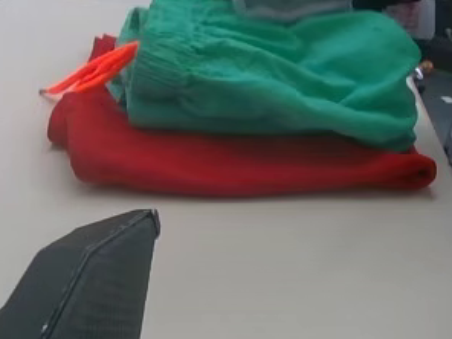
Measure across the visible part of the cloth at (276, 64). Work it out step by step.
Actual span ≈ 15.5 cm
Edge pixels: (137, 53), (407, 76)
Span in the image = √((407 − 137)² + (76 − 53)²) = 271 px
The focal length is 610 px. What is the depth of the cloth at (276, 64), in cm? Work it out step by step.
Distance = focal length × actual span / span in the image = 610 × 15.5 / 271 = 34.9 cm
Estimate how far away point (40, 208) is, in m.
0.28
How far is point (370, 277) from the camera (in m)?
0.27
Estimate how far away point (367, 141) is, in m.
0.35
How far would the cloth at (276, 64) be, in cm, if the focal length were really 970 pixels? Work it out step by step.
Distance = focal length × actual span / span in the image = 970 × 15.5 / 271 = 55.5 cm
